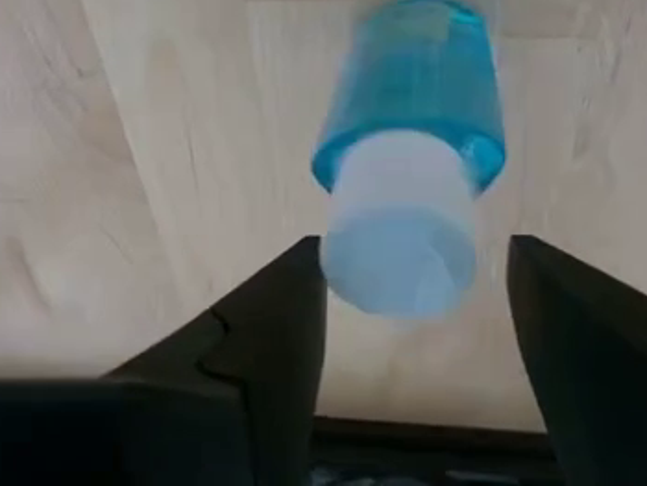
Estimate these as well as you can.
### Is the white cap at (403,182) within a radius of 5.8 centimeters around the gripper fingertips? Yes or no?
Yes.

